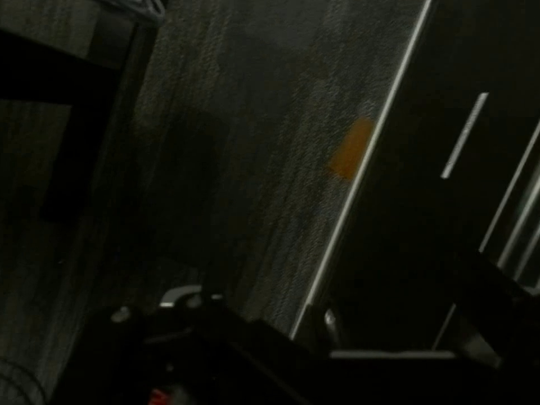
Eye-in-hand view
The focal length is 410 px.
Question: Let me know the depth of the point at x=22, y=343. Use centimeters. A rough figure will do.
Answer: 99cm

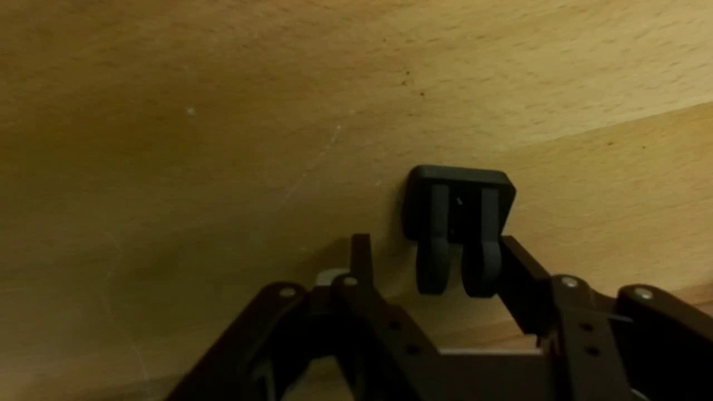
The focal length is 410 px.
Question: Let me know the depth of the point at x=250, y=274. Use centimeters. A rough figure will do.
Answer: 19cm

